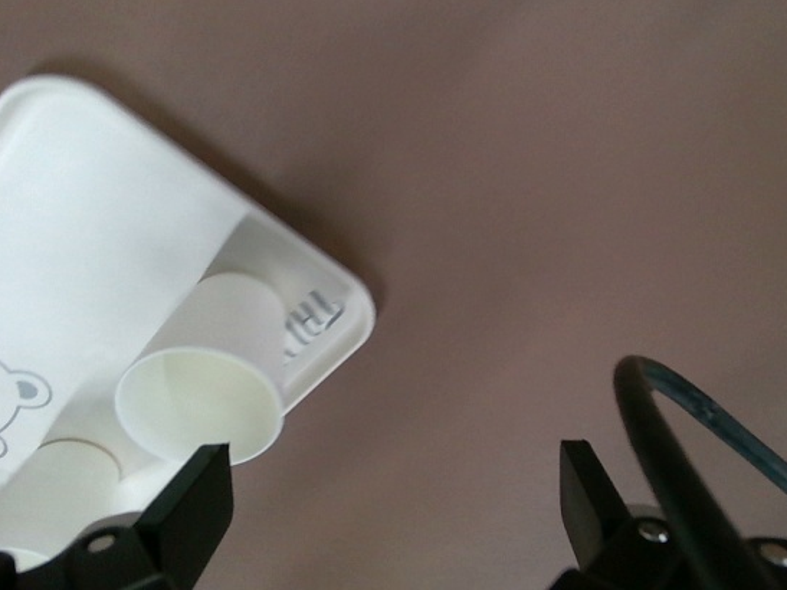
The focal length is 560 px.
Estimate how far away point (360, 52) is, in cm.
27.0
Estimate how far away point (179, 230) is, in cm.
30.4
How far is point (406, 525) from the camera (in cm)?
44.8
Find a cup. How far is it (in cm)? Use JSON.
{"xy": [229, 396], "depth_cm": 27.1}
